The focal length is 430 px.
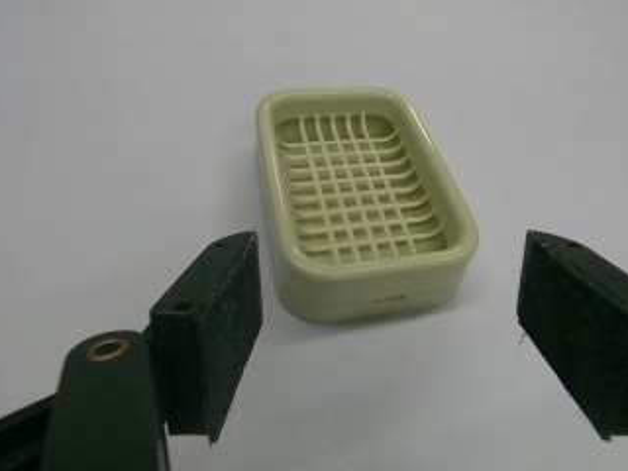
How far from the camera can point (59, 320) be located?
176 millimetres

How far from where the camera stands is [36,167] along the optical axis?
22.7cm

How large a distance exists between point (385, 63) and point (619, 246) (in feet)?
0.658

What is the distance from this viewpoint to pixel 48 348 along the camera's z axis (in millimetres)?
169

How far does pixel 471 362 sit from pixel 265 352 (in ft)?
0.279

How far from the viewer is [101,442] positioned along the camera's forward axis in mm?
52

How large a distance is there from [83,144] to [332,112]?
0.448 ft

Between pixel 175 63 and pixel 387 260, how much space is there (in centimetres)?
21.8

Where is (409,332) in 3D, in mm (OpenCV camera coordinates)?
(41, 42, 180)

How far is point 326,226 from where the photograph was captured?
192mm

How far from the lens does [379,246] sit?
189mm

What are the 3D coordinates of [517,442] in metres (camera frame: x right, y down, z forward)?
(0.076, 0.078, 0.153)

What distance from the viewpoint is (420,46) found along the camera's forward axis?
33.7cm

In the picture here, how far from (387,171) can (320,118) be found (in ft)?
0.160

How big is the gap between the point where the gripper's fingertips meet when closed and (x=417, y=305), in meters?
0.079

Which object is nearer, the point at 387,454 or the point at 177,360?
the point at 177,360

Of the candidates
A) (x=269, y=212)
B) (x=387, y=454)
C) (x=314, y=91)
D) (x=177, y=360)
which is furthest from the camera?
(x=314, y=91)

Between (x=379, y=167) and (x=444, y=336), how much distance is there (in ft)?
0.299

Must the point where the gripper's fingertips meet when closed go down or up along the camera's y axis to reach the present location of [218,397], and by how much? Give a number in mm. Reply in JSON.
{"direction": "down", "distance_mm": 21}

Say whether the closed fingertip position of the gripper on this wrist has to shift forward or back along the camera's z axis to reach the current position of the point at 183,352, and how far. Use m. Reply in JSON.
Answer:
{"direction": "back", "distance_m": 0.041}

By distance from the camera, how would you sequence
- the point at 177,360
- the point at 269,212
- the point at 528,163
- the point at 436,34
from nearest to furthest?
the point at 177,360, the point at 269,212, the point at 528,163, the point at 436,34

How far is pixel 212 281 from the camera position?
8.0 cm

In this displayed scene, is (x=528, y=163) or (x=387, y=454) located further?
(x=528, y=163)

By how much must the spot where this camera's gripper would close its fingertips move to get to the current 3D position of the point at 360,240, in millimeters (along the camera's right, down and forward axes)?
(3, -5, 80)

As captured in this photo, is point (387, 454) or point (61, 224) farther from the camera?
point (61, 224)

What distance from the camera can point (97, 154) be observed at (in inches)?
9.30

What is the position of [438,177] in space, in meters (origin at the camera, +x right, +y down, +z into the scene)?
(0.059, -0.027, 0.197)
